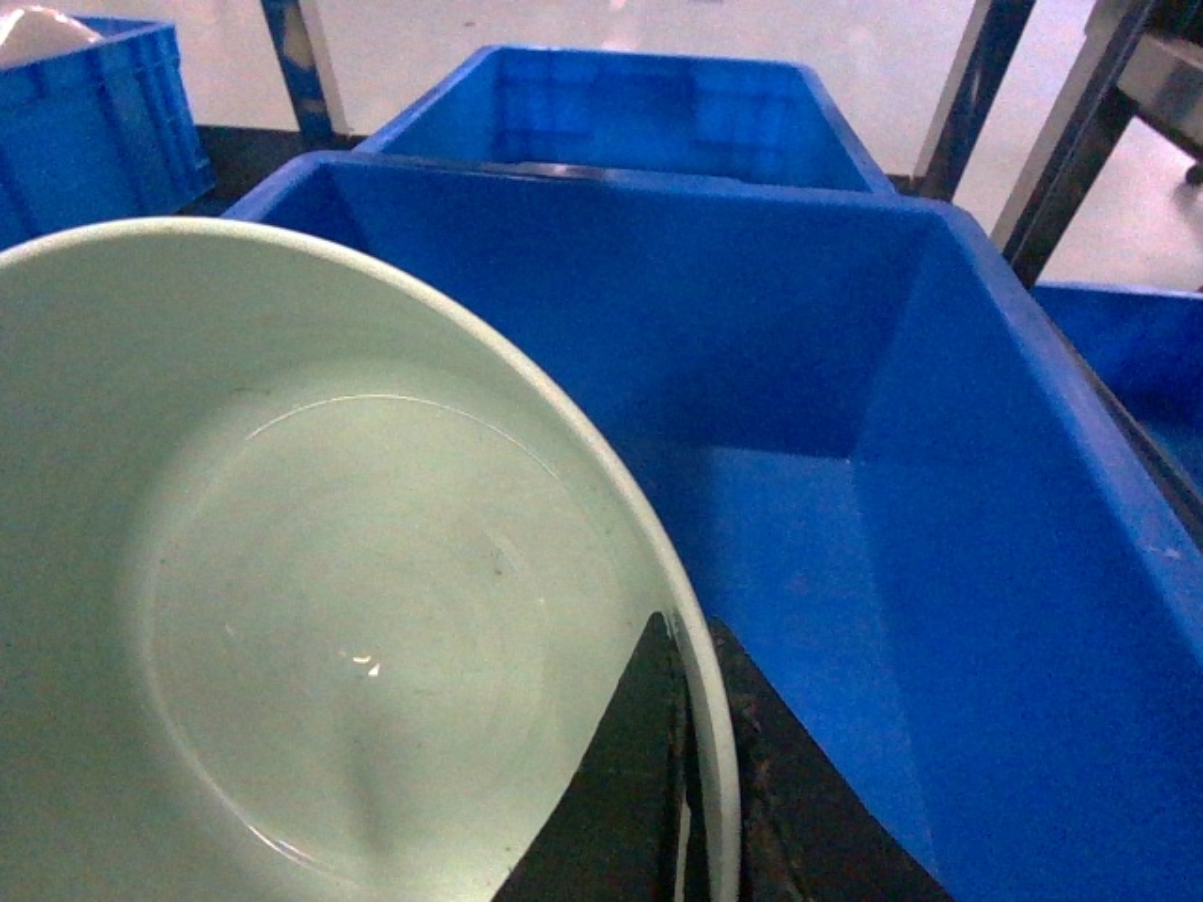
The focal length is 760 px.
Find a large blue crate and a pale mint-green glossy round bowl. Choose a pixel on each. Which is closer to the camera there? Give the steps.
Large blue crate: at (745, 121), depth ≈ 78.2 cm
Pale mint-green glossy round bowl: at (335, 574), depth ≈ 11.8 cm
Comparison: 11.8 < 78.2
Closer to the camera: pale mint-green glossy round bowl
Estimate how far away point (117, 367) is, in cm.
10.1
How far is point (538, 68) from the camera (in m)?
0.770
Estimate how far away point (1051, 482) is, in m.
0.260
